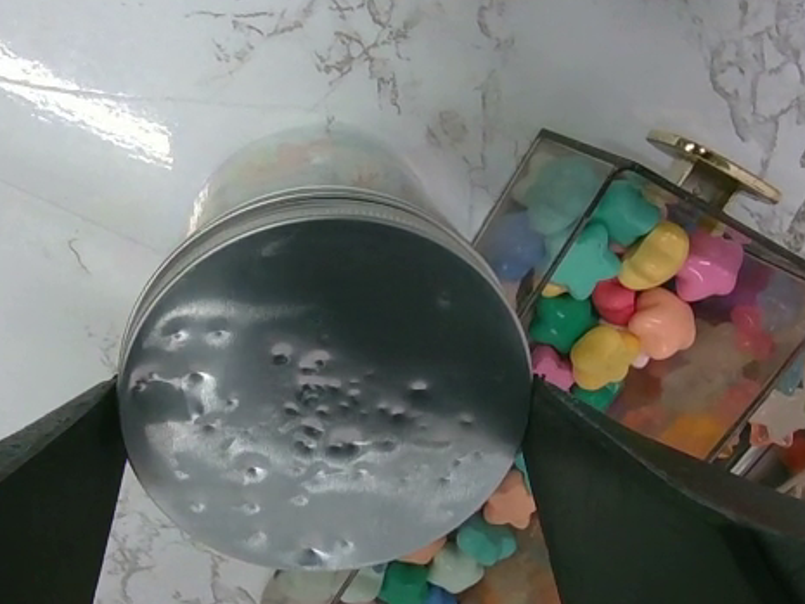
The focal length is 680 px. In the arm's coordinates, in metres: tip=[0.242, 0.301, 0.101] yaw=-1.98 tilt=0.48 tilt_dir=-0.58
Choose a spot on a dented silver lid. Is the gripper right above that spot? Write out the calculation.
Dented silver lid: pixel (328, 385)
Where the gripper would land: (324, 402)
Error right in the picture ≈ 0.000 m
Error up in the picture ≈ 0.013 m
Picture right, in the arm's axes = (cos(yaw), sin(yaw)) = (cos(-1.98), sin(-1.98)) = (-0.398, -0.917)
Picture up, in the arm's axes = (-sin(yaw), cos(yaw)) = (0.917, -0.398)
Move = error right · picture right + error up · picture up = 0.000 · (-0.398, -0.917) + 0.013 · (0.917, -0.398) = (0.012, -0.005) m
Goal = tip + move = (0.242, 0.301) + (0.012, -0.005) = (0.254, 0.296) m
Length of the move = √(0.012² + (-0.005)²) = 0.013 m
Lined up (within 0.02 m)? 0.013 < 0.02, so yes
